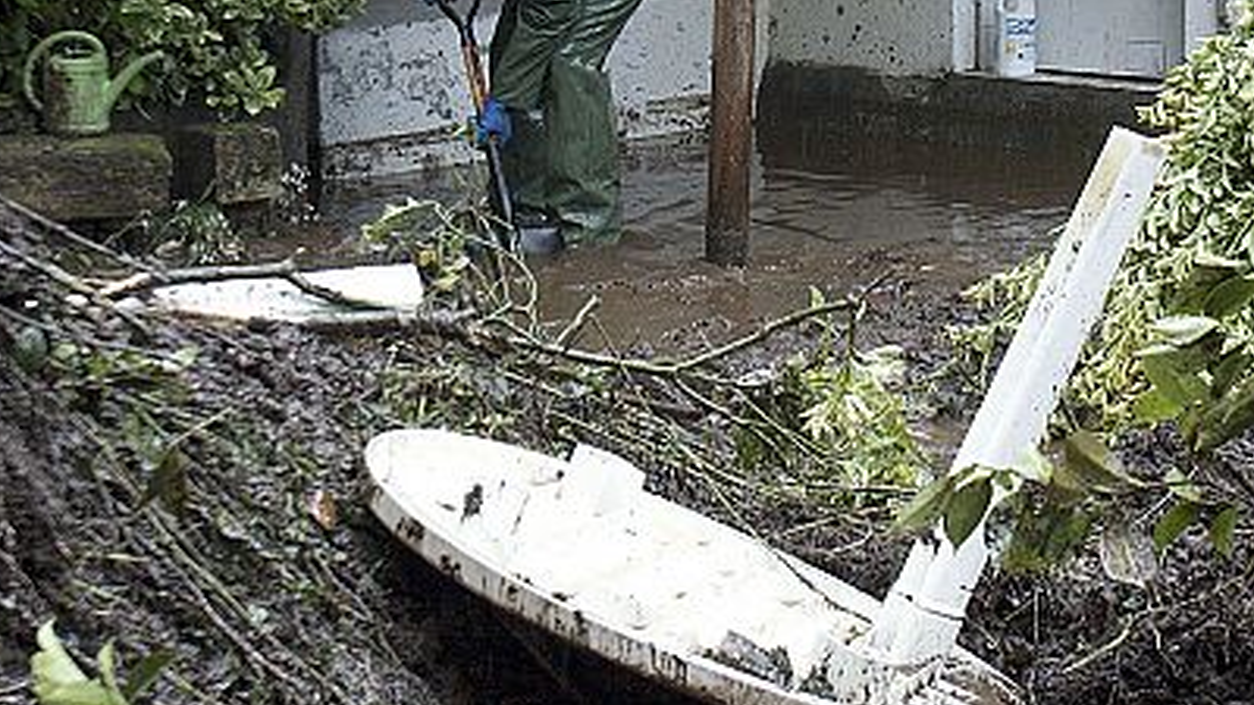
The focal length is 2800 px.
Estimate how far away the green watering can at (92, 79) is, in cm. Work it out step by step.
Opposite edges: (25, 60), (163, 60)
Actual span ≈ 39.2 cm
Span in pixels = 163 − 25 = 138 px
Depth = focal length × actual span / span in pixels = 2800 × 39.2 / 138 = 795.4 cm
